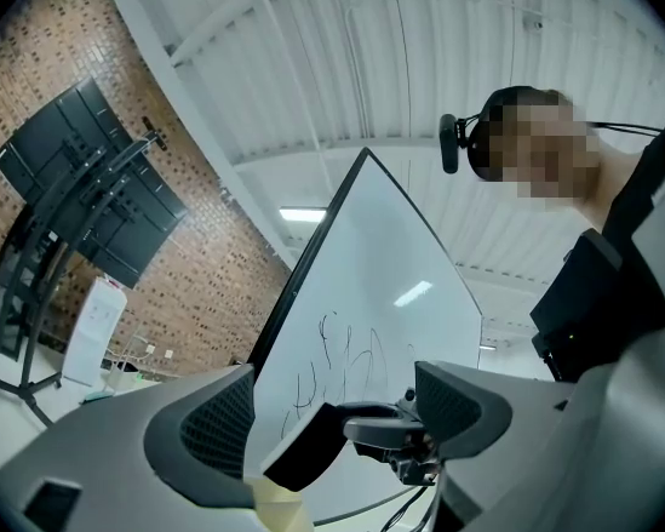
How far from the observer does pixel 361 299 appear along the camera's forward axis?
34.3cm

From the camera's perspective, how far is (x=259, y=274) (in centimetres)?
280.2

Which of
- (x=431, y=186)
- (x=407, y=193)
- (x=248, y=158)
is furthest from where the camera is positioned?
(x=248, y=158)

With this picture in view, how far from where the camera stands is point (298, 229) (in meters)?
3.02

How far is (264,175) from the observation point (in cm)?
216.1

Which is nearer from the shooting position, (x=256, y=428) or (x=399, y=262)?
(x=256, y=428)

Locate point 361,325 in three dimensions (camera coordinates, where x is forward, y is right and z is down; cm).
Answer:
(33.0, 5.4, 11.2)

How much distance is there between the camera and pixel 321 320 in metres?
0.28

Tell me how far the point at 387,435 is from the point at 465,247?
8.302 feet

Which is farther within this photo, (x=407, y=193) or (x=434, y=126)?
(x=407, y=193)

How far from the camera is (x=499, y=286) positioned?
2.07 meters

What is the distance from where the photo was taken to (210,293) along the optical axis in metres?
2.06

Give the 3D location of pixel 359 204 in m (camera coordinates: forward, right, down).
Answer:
(0.394, 0.059, -0.138)

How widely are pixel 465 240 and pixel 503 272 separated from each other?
2.952 ft

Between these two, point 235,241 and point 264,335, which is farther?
point 235,241

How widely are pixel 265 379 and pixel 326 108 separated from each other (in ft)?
6.17

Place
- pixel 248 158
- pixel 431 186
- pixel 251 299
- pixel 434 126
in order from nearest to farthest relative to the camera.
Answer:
pixel 434 126
pixel 431 186
pixel 248 158
pixel 251 299

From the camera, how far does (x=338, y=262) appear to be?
32.7cm

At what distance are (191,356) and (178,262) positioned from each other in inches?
46.09

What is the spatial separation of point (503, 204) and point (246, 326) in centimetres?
363.0

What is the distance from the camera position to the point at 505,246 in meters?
1.70

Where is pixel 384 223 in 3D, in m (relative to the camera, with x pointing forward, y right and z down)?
(0.439, 0.129, -0.106)

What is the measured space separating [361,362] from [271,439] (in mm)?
197
